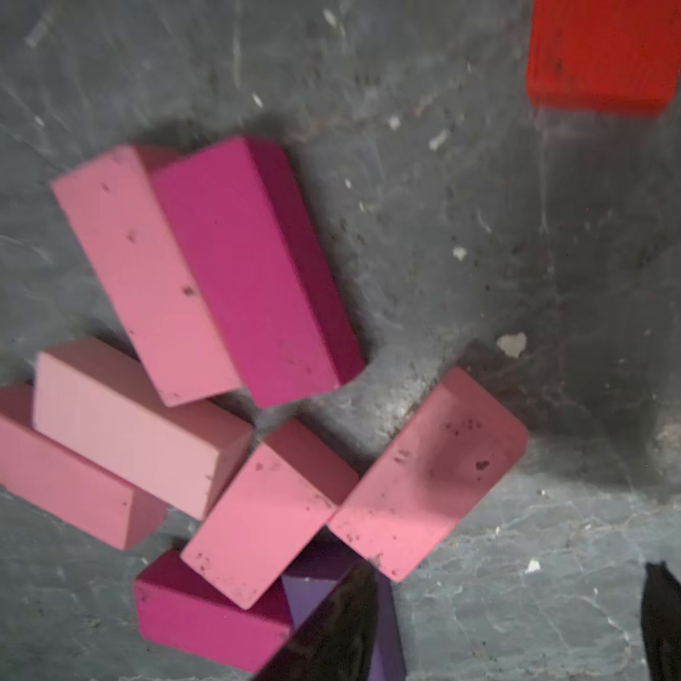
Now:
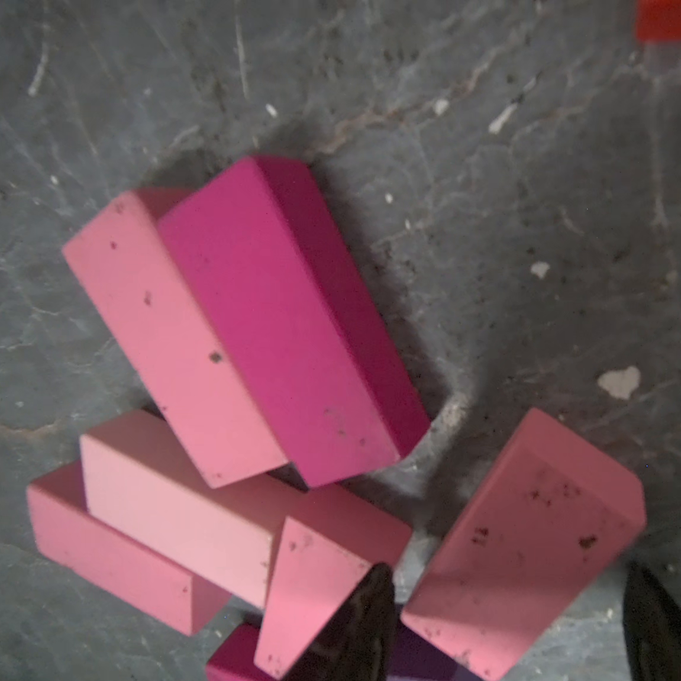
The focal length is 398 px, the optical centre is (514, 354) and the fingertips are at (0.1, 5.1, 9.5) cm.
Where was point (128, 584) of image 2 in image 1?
[63, 498]
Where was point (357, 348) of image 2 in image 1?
[312, 295]
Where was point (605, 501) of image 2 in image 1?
[498, 434]
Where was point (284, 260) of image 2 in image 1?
[260, 219]
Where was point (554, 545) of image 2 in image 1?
[457, 467]
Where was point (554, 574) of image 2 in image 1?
[455, 489]
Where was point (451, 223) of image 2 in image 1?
[395, 210]
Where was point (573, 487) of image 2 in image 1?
[475, 422]
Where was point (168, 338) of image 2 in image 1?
[146, 271]
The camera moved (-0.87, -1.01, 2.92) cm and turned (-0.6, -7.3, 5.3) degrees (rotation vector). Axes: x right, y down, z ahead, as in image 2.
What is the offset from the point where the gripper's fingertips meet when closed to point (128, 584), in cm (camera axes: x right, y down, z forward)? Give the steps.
Match in image 1: (63, 498)
Lens distortion: small
Corrected for the turn = (63, 498) rotated by (0.6, 7.3, -5.3) degrees = (178, 511)
Disparity in y = 511 - 584 = -73 px
Pixels from centre = 511 - 354 = 157 px
Depth = (focal length · move down - pixels from centre · move ahead) / disparity = (398 · (-1.01) - 157 · 2.92) / (-73) = (-401.98 - 458.44) / (-73) = -860.42 / (-73) = 11.8 cm
Right of the camera ≈ -11.5 cm
Down from the camera ≈ 6.4 cm
From the fingertips = (right, down, depth) - fingertips = (-11.5, 6.4, 11.8) - (0.1, 5.1, 9.5) = (-11.6, 1.3, 2.3) cm
Would the fingertips close on that exact spot? no
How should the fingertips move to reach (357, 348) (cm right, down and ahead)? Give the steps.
Match in image 1: (312, 295)
Lens distortion: small, but non-square pixels can throw off triangulation
Depth by eye ≈ 8.2 cm
Right of the camera = (x - centre x) · depth / focal length = (357 - 514) · 8.2 / 398 = -3.2 cm
Down from the camera = (y - centre y) · depth / focal length = (348 - 354) · 8.2 / 398 = -0.1 cm
From the fingertips = (right, down, depth) - fingertips = (-3.2, -0.1, 8.2) - (0.1, 5.1, 9.5) = (-3.3, -5.2, -1.3) cm
Would the fingertips close on that exact spot? no
